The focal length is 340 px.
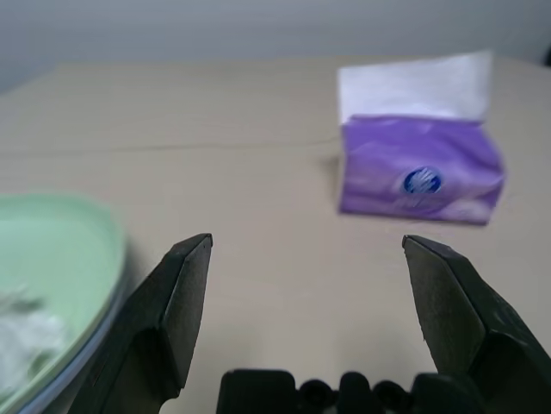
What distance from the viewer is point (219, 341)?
0.181 m

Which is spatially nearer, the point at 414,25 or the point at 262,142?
the point at 262,142

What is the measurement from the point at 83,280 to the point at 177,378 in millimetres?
141

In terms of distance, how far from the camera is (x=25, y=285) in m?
0.197

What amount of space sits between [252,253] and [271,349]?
3.12 inches

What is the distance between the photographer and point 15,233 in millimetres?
235

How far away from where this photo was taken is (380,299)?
0.676 ft

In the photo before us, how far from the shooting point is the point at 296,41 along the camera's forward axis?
105.1cm

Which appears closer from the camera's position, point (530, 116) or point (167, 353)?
point (167, 353)

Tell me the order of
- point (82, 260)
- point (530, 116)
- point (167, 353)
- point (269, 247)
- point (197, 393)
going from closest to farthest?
point (167, 353)
point (197, 393)
point (82, 260)
point (269, 247)
point (530, 116)

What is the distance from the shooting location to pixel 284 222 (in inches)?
10.79

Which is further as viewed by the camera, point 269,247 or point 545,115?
point 545,115

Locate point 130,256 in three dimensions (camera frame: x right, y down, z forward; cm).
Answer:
(-10.4, 3.3, 23.9)

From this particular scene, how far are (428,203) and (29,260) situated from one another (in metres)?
0.284

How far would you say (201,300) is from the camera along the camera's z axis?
0.347ft

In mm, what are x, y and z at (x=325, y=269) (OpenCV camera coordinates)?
(33, 40, 228)

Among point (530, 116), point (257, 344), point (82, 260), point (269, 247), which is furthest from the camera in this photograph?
point (530, 116)

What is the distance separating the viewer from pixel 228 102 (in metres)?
0.564

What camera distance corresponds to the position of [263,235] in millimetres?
260

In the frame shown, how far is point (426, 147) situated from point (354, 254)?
10.1 centimetres

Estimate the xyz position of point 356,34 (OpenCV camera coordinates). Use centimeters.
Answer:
(25.1, -54.8, 104.4)
